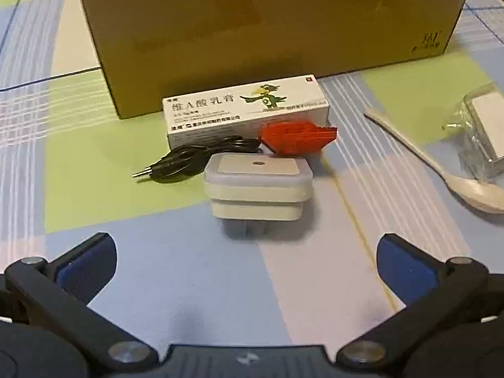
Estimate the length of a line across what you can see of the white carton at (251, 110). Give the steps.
Real size ≈ 12.3 cm
Opposite edges: (166, 124), (326, 98)
Apparent size = sqrt((326 - 166)^2 + (124 - 98)^2) = 162 px
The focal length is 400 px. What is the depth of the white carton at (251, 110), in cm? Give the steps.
Distance from the camera = focal length * real size / apparent size = 400 * 12.3 / 162 = 30.4 cm
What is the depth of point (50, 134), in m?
0.315
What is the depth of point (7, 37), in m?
0.398
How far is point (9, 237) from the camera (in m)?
0.253
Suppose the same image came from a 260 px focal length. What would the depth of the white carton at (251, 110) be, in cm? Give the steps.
Distance from the camera = focal length * real size / apparent size = 260 * 12.3 / 162 = 19.7 cm
